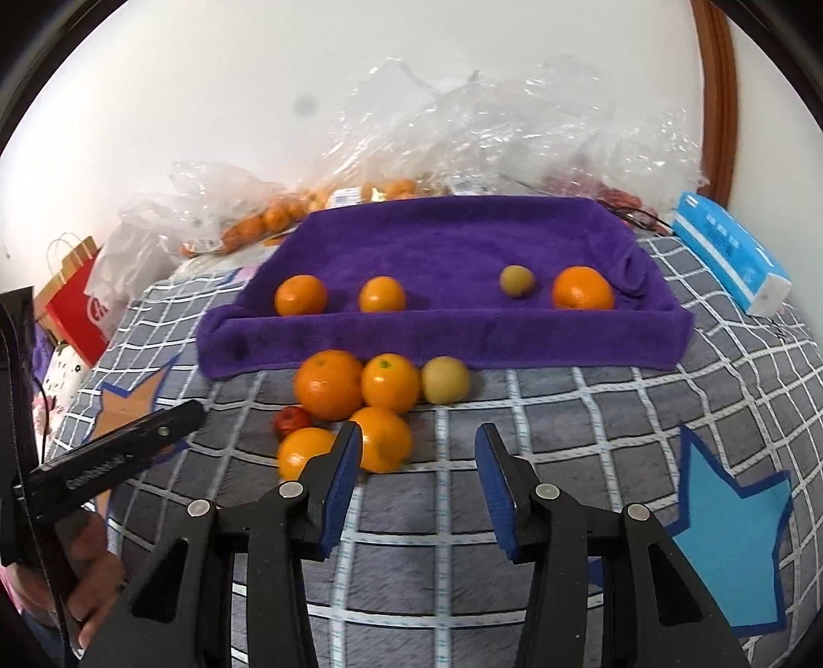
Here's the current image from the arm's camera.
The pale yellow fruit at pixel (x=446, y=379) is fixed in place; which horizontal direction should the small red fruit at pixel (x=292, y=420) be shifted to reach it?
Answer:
right
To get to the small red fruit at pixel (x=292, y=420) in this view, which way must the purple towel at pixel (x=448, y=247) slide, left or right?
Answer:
left
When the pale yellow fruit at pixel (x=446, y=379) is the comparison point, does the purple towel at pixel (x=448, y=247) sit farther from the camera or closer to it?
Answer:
farther
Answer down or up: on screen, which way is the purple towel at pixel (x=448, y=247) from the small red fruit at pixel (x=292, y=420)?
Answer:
up
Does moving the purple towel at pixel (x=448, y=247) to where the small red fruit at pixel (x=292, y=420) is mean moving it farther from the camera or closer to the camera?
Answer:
closer
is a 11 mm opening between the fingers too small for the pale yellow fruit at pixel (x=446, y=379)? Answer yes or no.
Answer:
yes
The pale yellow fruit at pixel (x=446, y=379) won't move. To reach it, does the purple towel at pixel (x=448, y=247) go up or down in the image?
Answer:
down
